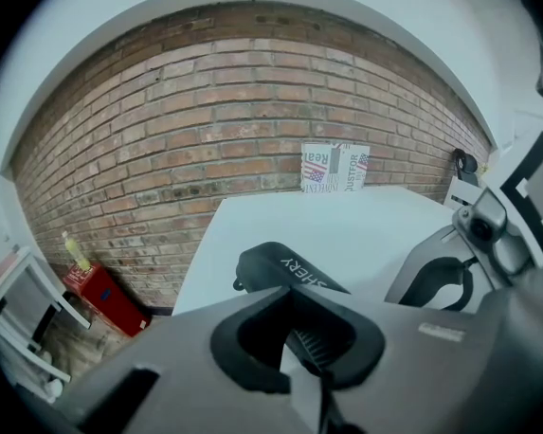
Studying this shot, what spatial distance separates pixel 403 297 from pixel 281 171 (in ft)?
1.53

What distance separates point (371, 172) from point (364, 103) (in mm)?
288

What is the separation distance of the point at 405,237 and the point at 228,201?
0.49m

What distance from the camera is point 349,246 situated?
0.740ft

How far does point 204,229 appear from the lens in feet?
1.77

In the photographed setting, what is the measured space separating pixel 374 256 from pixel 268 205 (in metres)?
0.30

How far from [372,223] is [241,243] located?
0.968 ft

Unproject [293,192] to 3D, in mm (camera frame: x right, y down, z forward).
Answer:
(77, -87, 499)

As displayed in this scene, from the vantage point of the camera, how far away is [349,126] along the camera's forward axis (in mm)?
428

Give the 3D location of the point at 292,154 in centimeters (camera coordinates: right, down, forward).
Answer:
(6.8, -21.3, 46.0)

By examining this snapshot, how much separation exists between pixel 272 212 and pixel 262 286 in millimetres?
251

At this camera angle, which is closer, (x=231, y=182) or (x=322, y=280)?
(x=322, y=280)

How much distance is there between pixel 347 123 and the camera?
42.3cm

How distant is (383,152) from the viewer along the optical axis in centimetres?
48.0

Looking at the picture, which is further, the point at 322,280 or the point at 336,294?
the point at 322,280

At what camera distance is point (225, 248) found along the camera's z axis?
248 millimetres

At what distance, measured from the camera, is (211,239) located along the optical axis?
0.906 feet

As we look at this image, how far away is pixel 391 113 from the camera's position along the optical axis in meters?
0.40

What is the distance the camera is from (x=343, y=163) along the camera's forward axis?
43.6 cm

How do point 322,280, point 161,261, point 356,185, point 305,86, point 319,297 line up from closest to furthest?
point 319,297 → point 322,280 → point 305,86 → point 356,185 → point 161,261

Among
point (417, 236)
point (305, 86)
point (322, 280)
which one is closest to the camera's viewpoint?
point (322, 280)

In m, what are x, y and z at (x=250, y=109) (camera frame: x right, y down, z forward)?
(-0.071, -0.333, 0.383)

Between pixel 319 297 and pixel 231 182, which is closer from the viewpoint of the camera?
pixel 319 297
